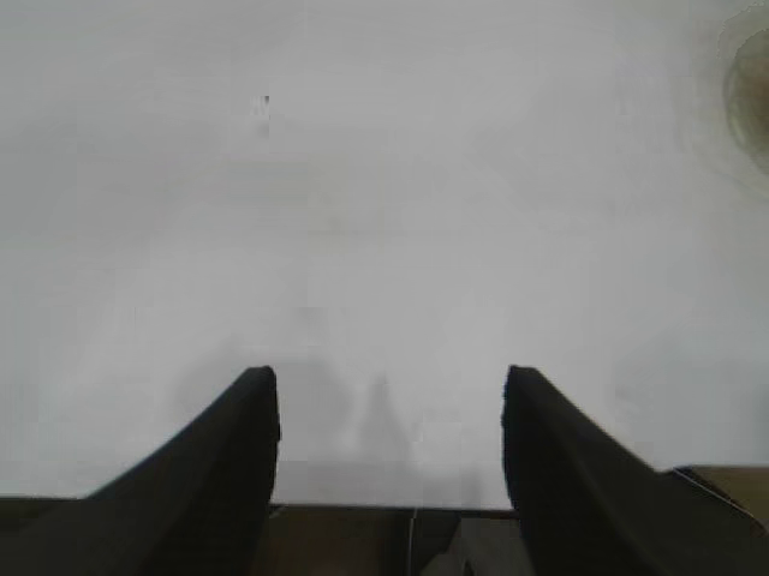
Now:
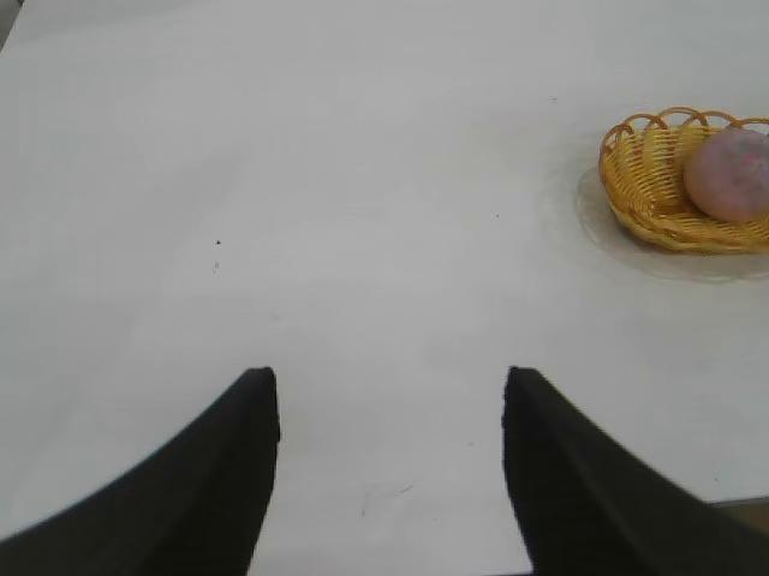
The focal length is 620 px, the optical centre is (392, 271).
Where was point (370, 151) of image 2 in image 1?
out of view
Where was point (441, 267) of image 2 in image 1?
[539, 155]
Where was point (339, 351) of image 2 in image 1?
[406, 253]
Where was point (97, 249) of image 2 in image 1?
[130, 86]
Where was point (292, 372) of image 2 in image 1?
[351, 273]
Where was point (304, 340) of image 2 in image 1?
[367, 235]
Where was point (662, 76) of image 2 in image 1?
out of view
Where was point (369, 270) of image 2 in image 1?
[451, 151]
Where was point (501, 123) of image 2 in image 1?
out of view
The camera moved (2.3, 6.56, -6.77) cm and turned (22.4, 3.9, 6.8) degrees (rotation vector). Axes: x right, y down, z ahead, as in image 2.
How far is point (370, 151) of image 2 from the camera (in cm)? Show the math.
In image 1: out of view, so can't triangulate
Depth ≈ 46.1 cm
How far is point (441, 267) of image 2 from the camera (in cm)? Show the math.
In image 1: (539, 155)
Lens distortion: small
Without the rotation = (539, 155) rotated by (-22.4, -3.9, -6.8) degrees = (495, 386)
Shift in y = 386 − 267 = 119 px
Pixels from centre = 386 − 271 = 115 px
Depth = (focal length × move down − pixels from centre × move ahead) ÷ shift = (620 × 6.56 − 115 × (-6.77)) ÷ 119 = (4067.2 − (-778.55)) ÷ 119 = 4845.75 ÷ 119 = 40.7 cm
